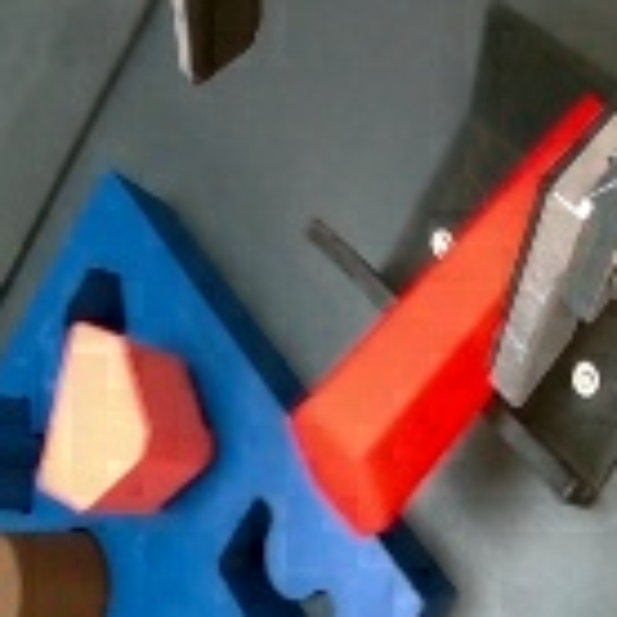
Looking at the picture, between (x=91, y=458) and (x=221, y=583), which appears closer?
(x=91, y=458)

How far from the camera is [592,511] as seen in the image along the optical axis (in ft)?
0.914

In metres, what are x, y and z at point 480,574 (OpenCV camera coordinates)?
(0.073, 0.084, 0.294)

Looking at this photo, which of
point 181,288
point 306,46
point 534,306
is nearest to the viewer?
point 534,306

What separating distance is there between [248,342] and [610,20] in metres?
0.193

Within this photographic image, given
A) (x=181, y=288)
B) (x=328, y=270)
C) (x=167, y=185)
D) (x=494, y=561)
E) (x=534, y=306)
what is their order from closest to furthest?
1. (x=534, y=306)
2. (x=494, y=561)
3. (x=181, y=288)
4. (x=328, y=270)
5. (x=167, y=185)

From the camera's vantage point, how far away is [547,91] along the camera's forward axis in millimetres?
286

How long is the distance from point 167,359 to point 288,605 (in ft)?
0.329

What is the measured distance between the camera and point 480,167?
31.6cm

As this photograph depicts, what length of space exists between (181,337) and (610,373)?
184mm

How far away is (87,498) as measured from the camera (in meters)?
0.267

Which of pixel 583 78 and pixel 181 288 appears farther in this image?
pixel 181 288

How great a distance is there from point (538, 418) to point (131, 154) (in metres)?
0.263

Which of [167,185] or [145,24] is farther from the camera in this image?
[145,24]

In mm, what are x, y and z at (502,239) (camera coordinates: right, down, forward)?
(65, -17, 235)

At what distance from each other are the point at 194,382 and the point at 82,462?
61mm

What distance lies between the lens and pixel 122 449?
10.37 inches

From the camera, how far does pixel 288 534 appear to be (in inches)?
11.12

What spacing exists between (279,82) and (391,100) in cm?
6.7

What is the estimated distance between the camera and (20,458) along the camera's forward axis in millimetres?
340

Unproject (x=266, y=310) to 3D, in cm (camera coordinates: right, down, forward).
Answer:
(-2.2, 0.1, 36.3)

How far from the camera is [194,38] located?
6.39 inches

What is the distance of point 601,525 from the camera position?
0.276 meters
